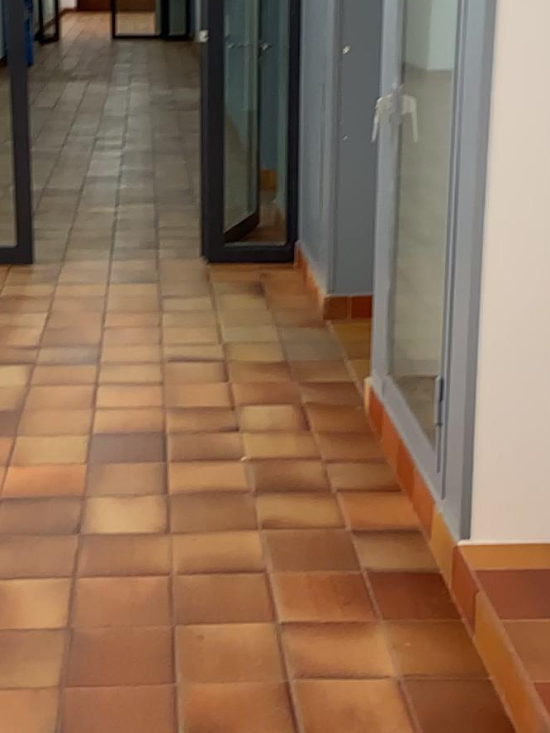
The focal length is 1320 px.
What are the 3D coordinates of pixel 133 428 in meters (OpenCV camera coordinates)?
(-0.47, 0.20, 4.39)

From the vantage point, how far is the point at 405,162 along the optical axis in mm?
3706

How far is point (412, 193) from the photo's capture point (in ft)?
12.0

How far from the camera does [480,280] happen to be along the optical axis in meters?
3.20

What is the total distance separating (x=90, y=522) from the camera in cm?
373

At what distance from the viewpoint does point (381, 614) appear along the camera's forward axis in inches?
129

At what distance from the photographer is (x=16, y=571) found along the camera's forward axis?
11.3 feet

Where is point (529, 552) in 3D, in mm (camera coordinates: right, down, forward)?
(644, 467, 3401)

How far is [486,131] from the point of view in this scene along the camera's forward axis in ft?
10.3

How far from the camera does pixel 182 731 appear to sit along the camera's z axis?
279 centimetres

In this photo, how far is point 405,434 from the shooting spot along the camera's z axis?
161 inches
